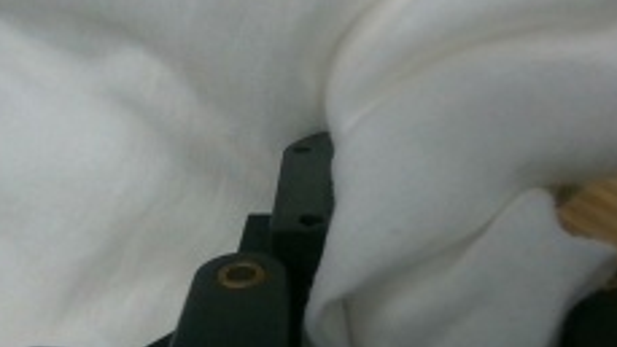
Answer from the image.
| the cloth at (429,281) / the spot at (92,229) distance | 0.07 m. |
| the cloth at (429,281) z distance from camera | 0.07 m. |
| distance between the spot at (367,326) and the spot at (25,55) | 0.09 m. |
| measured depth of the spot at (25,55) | 0.12 m. |
